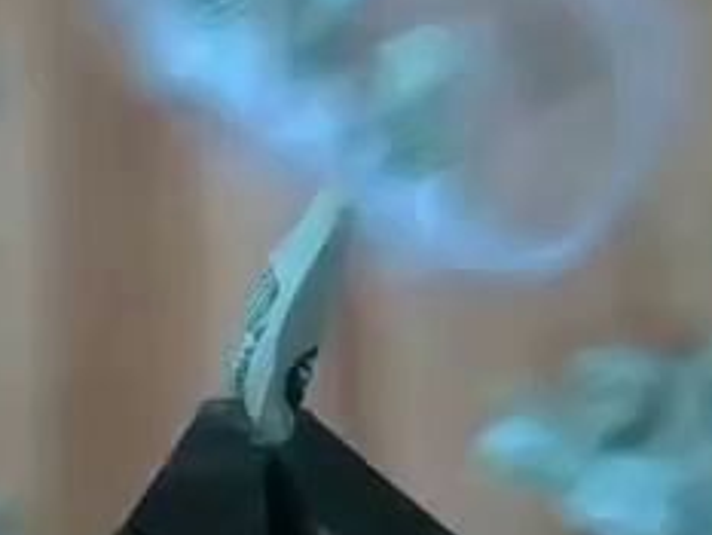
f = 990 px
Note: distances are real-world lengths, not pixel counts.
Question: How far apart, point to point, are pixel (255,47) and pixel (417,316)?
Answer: 8.4cm

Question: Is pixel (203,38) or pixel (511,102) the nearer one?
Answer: pixel (203,38)

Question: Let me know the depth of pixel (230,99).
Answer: 25.5cm

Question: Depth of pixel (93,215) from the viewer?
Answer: 23.2cm

